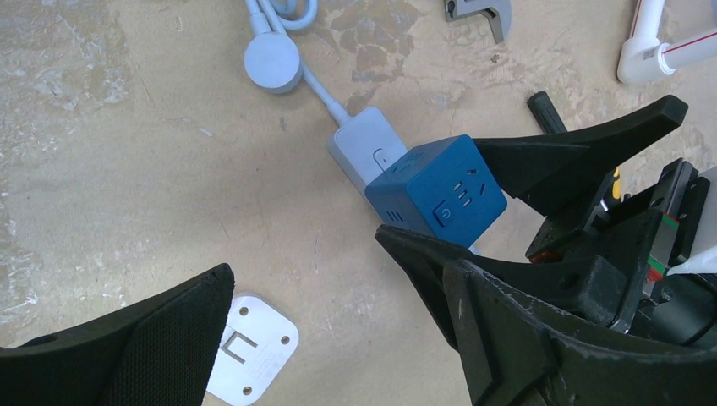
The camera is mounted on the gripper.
Depth of the socket @ (440, 194) from the viewer?
Options: 217 millimeters | 563 millimeters | 350 millimeters | 135 millimeters
Answer: 217 millimeters
Now determine: the surface at (358, 85) or the flat white adapter @ (249, 347), which is farther from the camera?
Options: the surface at (358, 85) | the flat white adapter @ (249, 347)
Answer: the surface at (358, 85)
Camera-to-plug @ (365, 146) range?
Options: 264 millimeters | 375 millimeters | 533 millimeters
Answer: 264 millimeters
Can you see whether the surface at (537, 250) or the surface at (341, 236) is farther from the camera?
Options: the surface at (537, 250) | the surface at (341, 236)
Answer: the surface at (341, 236)
